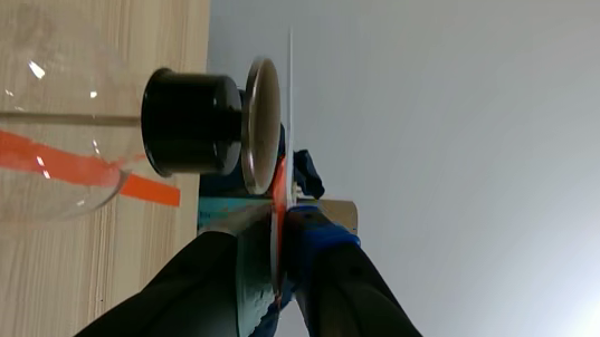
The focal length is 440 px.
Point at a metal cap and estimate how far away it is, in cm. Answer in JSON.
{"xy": [258, 124], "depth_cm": 15.0}
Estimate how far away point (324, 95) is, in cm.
105.0
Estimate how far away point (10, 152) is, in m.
0.241
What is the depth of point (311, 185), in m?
0.681
